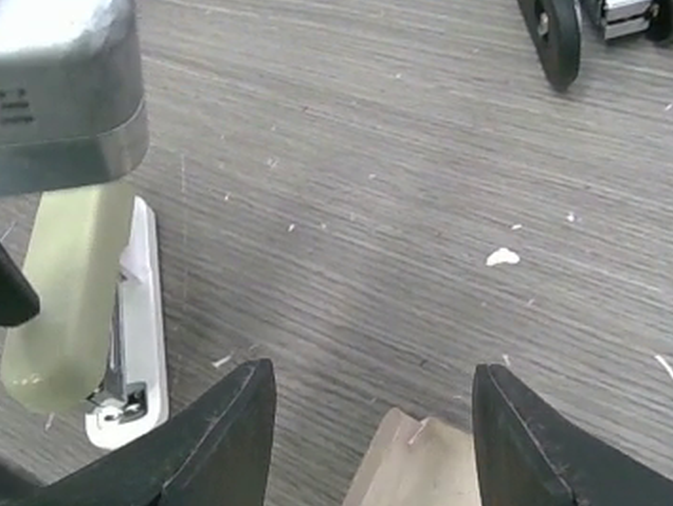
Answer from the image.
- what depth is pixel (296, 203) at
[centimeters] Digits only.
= 29.4
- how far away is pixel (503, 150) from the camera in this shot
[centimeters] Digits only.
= 27.5
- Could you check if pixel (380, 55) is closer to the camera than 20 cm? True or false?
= false
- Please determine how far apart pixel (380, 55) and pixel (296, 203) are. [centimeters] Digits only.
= 7.6
